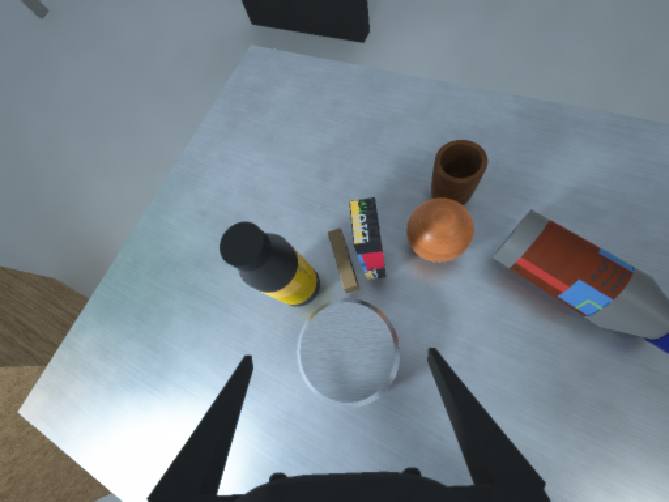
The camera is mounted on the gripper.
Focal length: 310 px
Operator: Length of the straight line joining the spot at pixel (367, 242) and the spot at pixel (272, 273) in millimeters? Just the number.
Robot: 69
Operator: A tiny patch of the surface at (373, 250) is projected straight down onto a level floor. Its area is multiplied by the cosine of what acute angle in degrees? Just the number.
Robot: 90
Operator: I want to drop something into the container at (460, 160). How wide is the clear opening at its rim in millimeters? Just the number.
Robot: 34
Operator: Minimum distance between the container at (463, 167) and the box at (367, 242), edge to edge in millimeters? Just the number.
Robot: 68
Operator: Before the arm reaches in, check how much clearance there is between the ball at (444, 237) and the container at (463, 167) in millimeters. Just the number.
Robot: 8
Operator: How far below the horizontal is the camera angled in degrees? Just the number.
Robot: 69
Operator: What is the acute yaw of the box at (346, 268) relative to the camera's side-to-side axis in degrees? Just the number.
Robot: 75
